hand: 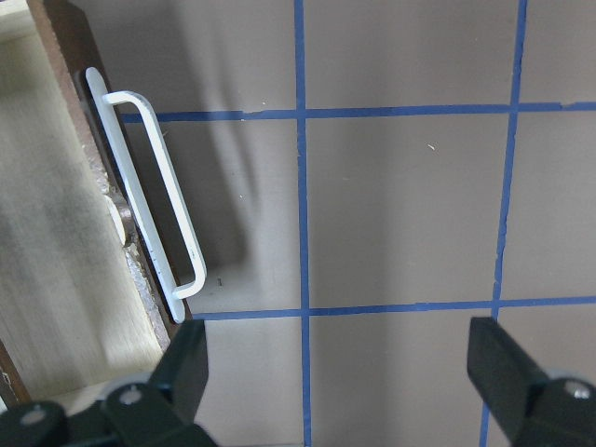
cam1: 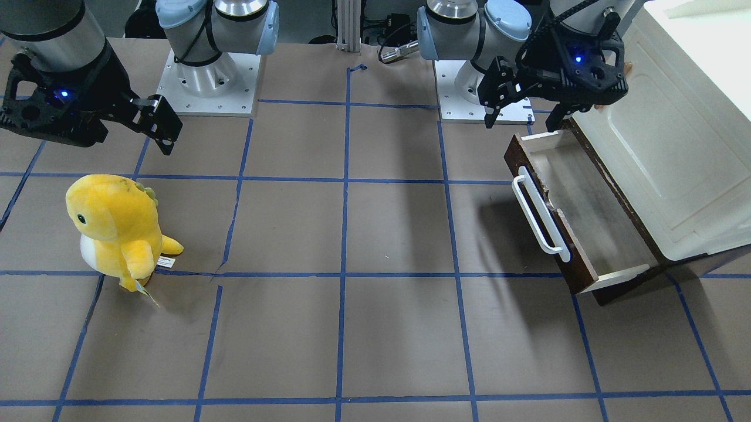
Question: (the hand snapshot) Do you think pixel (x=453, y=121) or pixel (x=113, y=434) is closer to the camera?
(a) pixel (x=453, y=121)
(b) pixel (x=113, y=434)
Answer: (b)

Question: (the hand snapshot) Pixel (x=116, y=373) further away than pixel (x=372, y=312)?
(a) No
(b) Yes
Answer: (a)

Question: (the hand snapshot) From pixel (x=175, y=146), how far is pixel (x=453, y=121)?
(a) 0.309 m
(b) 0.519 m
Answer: (a)

